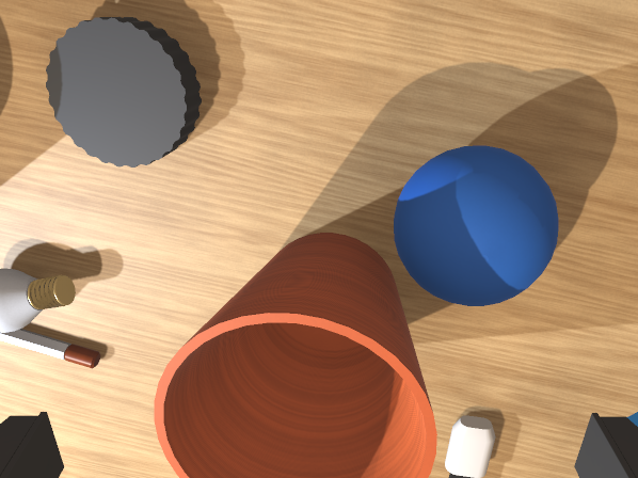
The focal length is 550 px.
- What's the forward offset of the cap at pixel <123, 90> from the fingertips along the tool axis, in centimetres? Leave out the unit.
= 13.3
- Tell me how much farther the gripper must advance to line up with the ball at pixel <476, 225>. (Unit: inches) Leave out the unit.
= 3.0
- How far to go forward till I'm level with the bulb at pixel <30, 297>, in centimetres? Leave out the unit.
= 12.8
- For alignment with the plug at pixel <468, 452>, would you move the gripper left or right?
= right
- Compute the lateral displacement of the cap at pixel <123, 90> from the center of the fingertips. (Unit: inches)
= 2.9 to the left
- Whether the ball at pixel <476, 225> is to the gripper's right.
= Yes
